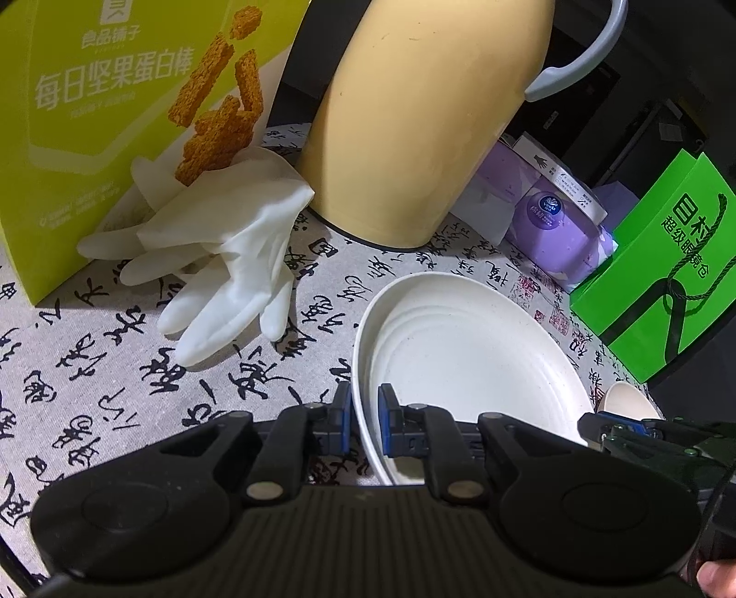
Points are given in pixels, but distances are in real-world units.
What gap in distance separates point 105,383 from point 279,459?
0.114 meters

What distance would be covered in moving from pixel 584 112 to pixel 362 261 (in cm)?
465.0

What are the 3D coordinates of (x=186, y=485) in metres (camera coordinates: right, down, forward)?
(-0.035, 0.035, 0.053)

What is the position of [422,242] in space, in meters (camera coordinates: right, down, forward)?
(0.050, -0.056, 0.297)

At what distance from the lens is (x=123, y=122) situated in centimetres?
11.7

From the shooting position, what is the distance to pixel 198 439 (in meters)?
0.075

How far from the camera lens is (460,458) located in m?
0.070

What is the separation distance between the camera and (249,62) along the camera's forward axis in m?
0.172

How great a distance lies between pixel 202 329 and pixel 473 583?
152 mm

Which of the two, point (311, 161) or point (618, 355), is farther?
point (618, 355)

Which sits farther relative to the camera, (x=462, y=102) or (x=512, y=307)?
(x=512, y=307)

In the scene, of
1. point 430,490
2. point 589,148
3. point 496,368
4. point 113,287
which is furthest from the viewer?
point 589,148

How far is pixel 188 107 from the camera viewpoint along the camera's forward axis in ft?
0.502

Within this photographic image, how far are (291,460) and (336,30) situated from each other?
3027 mm

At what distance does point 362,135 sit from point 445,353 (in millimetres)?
158

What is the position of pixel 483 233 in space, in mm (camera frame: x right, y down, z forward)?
(129, -80, 361)

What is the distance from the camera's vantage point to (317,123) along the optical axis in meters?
0.241

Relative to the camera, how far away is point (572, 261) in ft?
1.255

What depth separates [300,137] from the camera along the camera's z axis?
14.01 inches

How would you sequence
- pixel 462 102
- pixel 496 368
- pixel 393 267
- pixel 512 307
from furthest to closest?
pixel 393 267 → pixel 512 307 → pixel 496 368 → pixel 462 102

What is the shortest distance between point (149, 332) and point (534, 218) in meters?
0.412

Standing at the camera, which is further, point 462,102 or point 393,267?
point 393,267

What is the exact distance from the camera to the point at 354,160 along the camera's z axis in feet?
0.756
